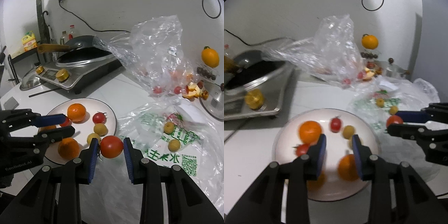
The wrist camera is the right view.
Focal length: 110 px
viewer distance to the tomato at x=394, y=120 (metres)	0.132
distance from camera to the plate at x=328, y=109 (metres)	0.225
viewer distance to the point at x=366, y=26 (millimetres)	488
